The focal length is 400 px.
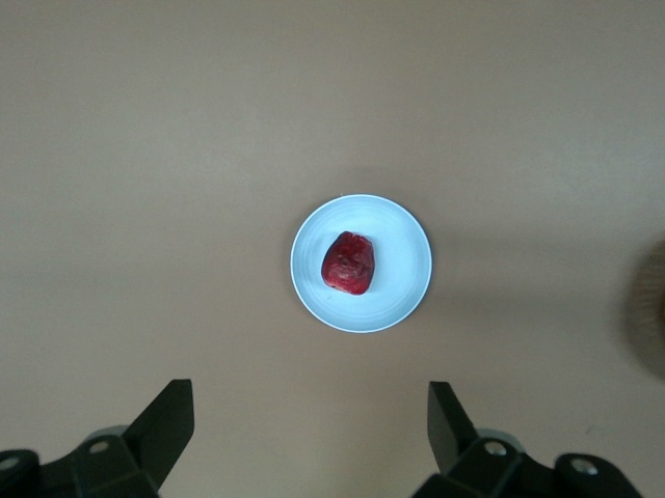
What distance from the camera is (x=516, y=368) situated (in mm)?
600

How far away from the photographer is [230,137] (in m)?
0.580

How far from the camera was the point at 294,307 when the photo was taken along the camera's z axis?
608 millimetres

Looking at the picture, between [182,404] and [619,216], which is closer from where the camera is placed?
[182,404]

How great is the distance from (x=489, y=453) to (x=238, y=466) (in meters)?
0.651

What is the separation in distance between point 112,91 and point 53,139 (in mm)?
117

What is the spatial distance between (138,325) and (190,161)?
26.8 centimetres

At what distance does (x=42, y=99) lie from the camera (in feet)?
1.927

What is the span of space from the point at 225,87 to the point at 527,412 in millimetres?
656

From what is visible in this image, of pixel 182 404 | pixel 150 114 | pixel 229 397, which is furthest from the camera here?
pixel 229 397

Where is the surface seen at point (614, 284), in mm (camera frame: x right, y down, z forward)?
(403, 45, 577)

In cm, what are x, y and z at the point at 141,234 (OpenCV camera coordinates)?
(-29.4, -2.8, 60.7)

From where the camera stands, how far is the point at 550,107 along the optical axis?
550mm

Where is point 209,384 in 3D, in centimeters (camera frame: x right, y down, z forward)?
(-19.9, 20.7, 63.3)

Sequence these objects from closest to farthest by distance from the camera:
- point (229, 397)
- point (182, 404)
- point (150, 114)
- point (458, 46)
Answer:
point (182, 404) → point (458, 46) → point (150, 114) → point (229, 397)

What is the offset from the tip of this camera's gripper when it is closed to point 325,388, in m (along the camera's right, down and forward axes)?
(-0.005, 0.147, 0.458)

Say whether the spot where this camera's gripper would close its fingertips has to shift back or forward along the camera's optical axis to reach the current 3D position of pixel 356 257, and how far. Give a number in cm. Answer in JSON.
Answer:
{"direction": "forward", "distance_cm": 34.9}

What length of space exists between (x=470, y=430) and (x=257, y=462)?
625 mm

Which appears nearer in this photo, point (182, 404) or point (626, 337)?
point (182, 404)

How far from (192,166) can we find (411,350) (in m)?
0.425

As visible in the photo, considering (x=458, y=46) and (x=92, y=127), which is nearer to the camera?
(x=458, y=46)

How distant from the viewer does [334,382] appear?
2.035ft

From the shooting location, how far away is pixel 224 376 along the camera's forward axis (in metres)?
0.629

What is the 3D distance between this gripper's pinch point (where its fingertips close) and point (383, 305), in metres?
0.430

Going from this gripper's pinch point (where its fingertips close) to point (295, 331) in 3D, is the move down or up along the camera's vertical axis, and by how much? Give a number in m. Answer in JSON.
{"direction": "down", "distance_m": 0.057}

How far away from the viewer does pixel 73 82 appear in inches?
22.90

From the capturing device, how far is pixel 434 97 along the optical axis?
1.827ft
